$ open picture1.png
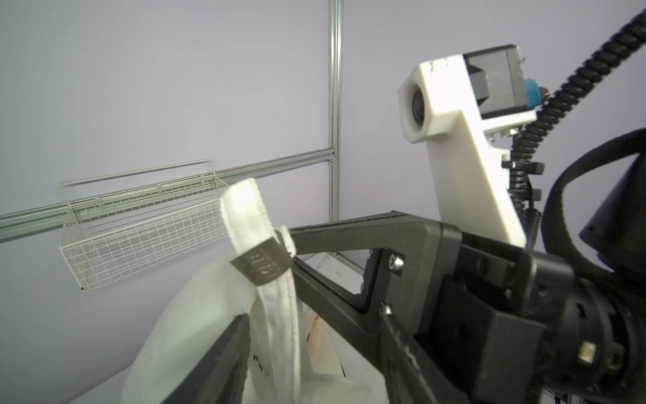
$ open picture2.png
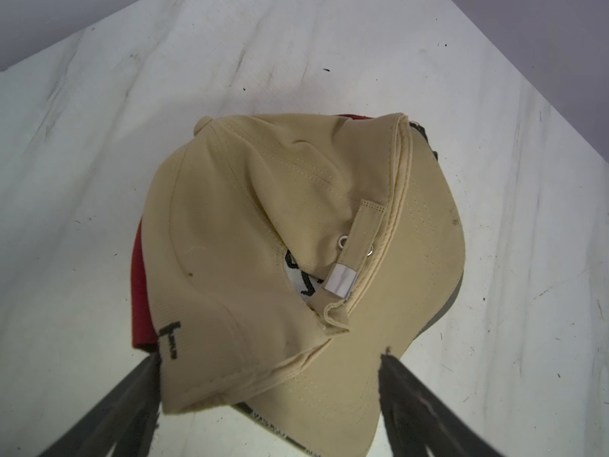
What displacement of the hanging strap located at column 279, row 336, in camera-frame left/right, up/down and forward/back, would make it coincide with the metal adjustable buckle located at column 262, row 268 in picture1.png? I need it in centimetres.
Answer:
Left: 0.7 cm / up: 2.6 cm / back: 0.1 cm
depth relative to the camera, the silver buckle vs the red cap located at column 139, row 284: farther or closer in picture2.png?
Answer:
Farther
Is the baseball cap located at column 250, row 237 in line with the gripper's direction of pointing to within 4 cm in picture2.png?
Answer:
Yes
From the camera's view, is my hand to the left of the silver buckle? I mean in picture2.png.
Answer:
Yes
